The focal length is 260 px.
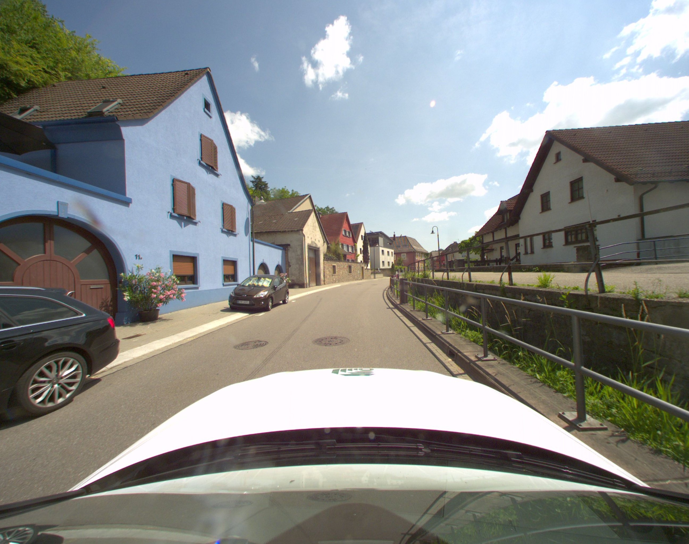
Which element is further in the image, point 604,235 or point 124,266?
point 604,235

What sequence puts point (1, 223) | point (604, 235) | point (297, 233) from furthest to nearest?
point (297, 233), point (604, 235), point (1, 223)

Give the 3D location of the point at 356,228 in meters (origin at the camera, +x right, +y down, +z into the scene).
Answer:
(1.51, -8.30, 51.56)

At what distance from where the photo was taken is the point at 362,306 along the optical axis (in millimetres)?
11340

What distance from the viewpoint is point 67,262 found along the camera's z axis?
273 inches

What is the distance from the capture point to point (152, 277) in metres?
8.51

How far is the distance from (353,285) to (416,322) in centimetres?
2265

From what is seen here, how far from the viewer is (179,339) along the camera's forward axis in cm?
617

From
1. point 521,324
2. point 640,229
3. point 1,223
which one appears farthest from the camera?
point 640,229

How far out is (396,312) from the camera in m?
9.81

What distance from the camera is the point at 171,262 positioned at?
401 inches

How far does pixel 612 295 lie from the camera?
3306 millimetres

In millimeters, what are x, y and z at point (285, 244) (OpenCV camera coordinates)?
(-6094, -2456, 24776)

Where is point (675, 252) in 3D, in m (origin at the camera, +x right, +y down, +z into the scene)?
(13.72, -0.75, 10.87)

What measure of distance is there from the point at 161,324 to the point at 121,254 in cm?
250

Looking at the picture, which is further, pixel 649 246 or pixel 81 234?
pixel 649 246

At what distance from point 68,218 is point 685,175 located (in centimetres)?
2331

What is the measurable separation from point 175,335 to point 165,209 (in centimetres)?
611

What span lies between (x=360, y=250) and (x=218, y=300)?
3917 centimetres

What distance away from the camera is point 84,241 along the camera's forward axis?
8.36m

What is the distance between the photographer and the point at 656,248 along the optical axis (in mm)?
9867

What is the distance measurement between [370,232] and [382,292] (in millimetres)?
50080

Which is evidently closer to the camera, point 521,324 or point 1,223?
point 521,324
